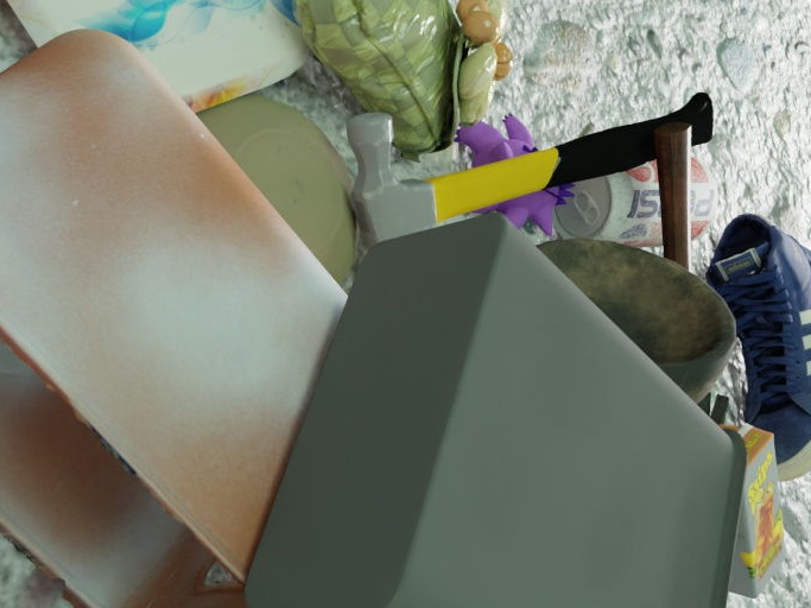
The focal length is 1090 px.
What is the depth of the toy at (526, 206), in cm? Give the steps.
Endpoints: (468, 125), (549, 237)
True size: about 10.4 cm
Apparent size = sqrt((549 - 468)^2 + (237 - 125)^2) = 138 px
Distance = focal length * true size / apparent size = 1090 * 10.4 / 138 = 82.1 cm
